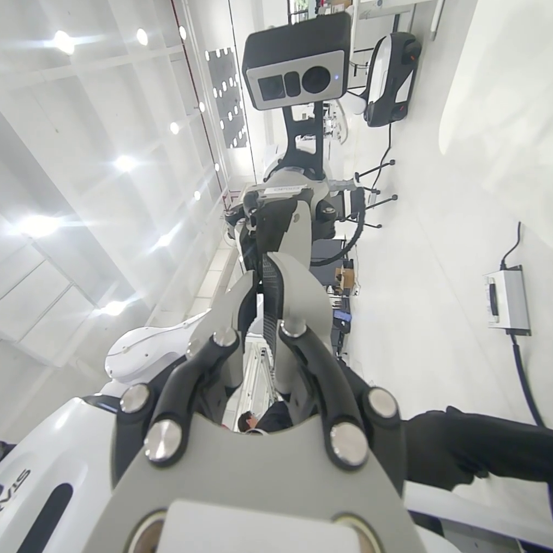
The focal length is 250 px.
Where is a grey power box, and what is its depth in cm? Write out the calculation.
Position in the image: (507, 310)
Edge pixels: (501, 270), (509, 330)
Size in pixels = √((509 - 501)² + (330 - 270)²) = 61 px
Actual size ≈ 24.4 cm
Depth = focal length × actual size / size in pixels = 250 × 24.4 / 61 = 100.0 cm
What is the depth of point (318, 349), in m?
0.079
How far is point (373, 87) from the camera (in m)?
2.323
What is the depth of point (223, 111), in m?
6.454
